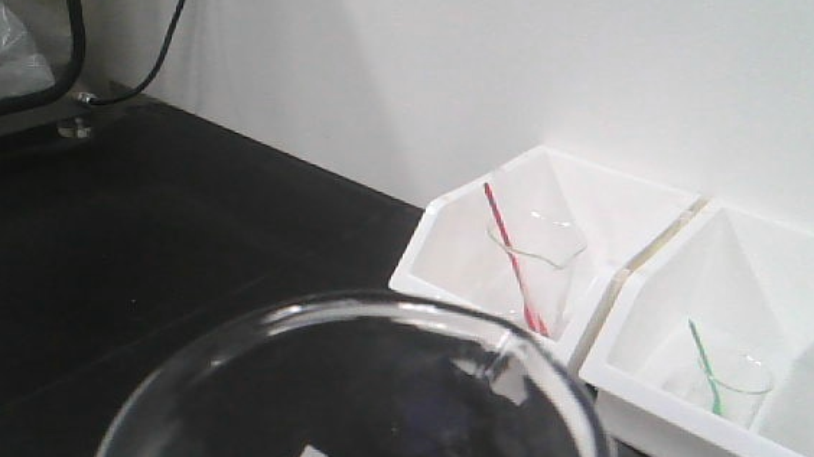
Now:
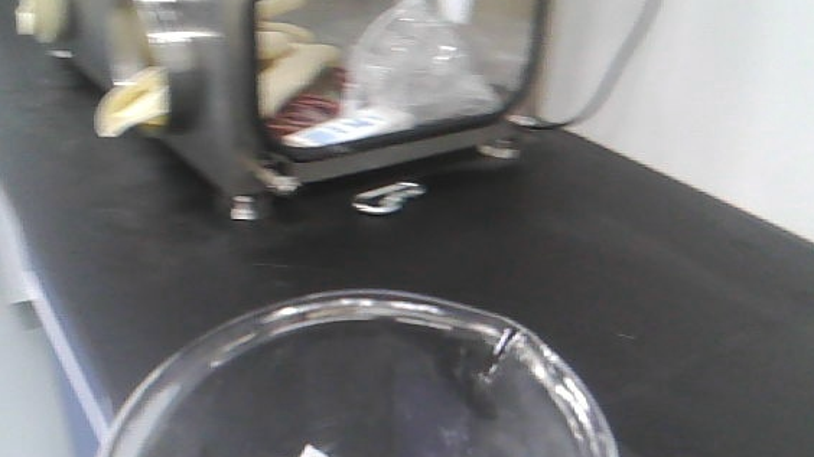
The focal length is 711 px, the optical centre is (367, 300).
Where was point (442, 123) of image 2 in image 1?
out of view
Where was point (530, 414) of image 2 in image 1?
moved
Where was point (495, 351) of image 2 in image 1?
moved
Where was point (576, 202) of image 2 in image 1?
[143, 174]
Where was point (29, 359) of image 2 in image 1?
out of view
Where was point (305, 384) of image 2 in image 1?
moved
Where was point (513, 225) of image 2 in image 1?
[61, 206]
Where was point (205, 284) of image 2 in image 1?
out of view
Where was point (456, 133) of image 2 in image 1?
[6, 116]
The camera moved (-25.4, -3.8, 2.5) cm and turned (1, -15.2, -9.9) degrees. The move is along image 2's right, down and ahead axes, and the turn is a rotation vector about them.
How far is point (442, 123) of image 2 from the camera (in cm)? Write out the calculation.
Match in image 1: out of view, so can't triangulate
Depth ~ 87.5 cm
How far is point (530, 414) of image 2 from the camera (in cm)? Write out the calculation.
Match in image 1: it moved, so can't triangulate
Depth ~ 10.7 cm
